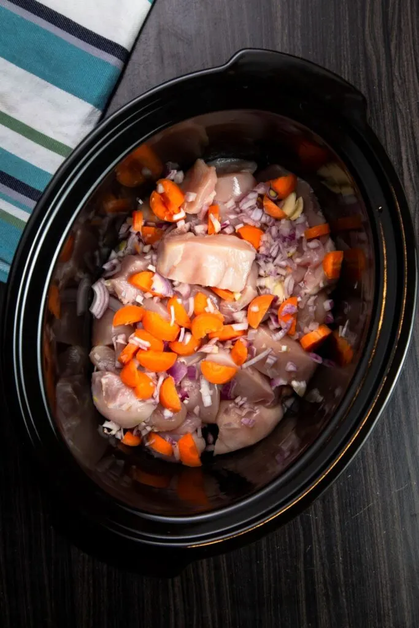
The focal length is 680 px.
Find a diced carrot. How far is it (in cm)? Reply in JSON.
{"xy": [288, 316], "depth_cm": 48.3}
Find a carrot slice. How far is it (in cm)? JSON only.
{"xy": [156, 360], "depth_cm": 47.2}
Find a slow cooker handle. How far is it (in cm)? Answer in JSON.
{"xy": [301, 80], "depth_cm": 43.3}
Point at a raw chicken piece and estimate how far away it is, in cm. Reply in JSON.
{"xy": [206, 260], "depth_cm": 46.7}
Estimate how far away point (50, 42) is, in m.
0.530
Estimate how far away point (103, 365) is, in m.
0.487
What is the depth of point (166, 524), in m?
0.436
